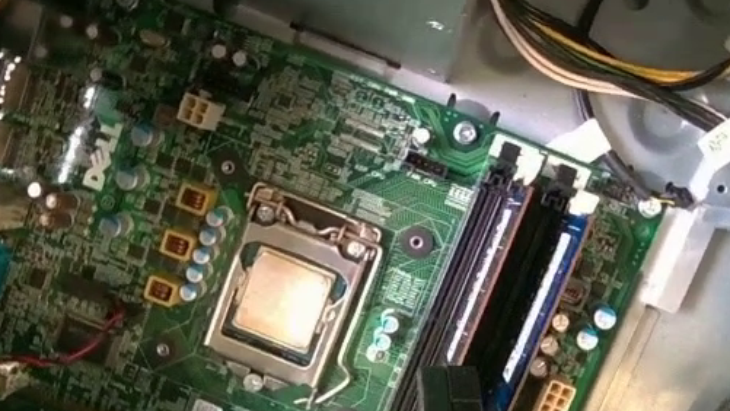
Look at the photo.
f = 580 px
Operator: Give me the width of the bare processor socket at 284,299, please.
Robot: roughly 0.051 metres
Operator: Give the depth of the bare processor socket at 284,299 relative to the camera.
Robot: roughly 0.212 metres
